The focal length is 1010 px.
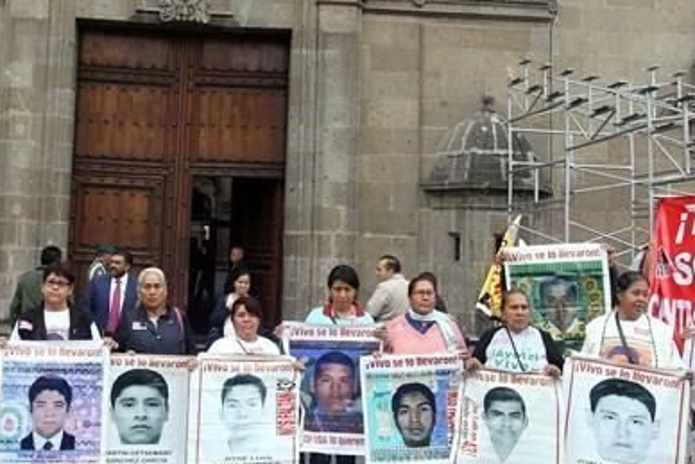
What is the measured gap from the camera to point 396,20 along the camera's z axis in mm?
15835

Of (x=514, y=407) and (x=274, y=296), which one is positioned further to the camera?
(x=274, y=296)

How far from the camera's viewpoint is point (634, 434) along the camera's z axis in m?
7.47

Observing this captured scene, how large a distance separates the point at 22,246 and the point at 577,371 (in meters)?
9.54

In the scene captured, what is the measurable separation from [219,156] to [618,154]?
6.27 meters

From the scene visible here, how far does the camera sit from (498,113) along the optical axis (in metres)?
15.8

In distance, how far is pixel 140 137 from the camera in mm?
15565

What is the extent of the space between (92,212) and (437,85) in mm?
5737

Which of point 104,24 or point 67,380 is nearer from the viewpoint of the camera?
point 67,380

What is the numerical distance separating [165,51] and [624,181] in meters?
7.15

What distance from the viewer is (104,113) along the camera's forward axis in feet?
50.8

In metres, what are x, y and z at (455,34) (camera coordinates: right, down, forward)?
(1.69, -3.12, 15.95)

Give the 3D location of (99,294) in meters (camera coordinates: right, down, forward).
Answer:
(-2.57, 0.64, 10.30)

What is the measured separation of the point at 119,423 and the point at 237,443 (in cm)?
91

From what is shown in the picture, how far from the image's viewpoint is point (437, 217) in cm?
1540

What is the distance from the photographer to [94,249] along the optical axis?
1534cm

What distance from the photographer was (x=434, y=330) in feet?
27.6

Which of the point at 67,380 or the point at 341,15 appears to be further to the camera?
the point at 341,15

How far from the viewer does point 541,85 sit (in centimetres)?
1559

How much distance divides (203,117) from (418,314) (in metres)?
8.22

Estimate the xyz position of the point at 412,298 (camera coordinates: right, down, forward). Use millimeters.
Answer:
(519, 533, 8393)
